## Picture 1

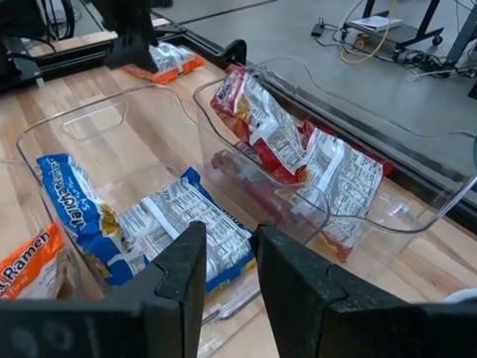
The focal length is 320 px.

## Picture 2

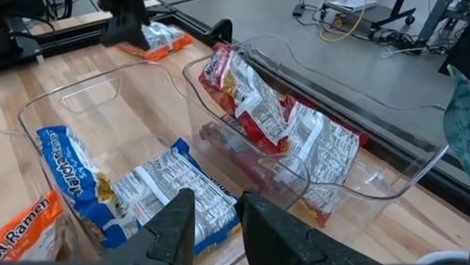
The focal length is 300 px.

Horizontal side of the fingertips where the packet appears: left
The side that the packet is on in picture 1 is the left.
